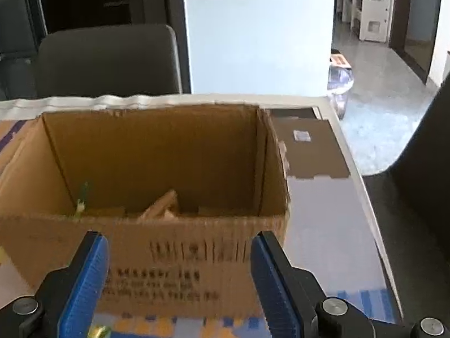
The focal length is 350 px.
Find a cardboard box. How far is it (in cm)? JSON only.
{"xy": [185, 265], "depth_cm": 24.4}
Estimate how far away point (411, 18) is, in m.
2.72
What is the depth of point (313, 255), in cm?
35.2
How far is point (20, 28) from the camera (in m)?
1.62
